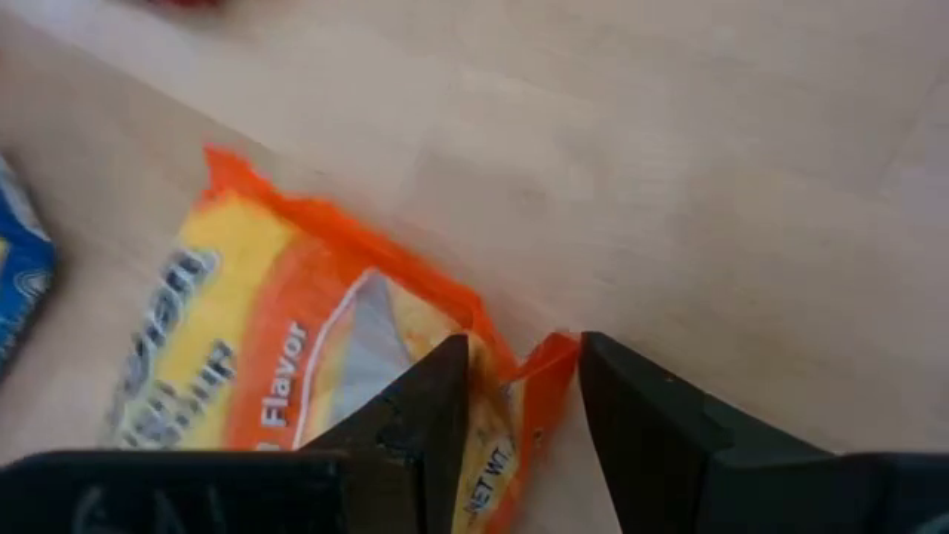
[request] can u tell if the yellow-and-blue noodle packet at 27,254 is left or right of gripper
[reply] Left
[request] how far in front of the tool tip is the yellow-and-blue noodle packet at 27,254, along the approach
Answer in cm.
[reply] About 8.2 cm
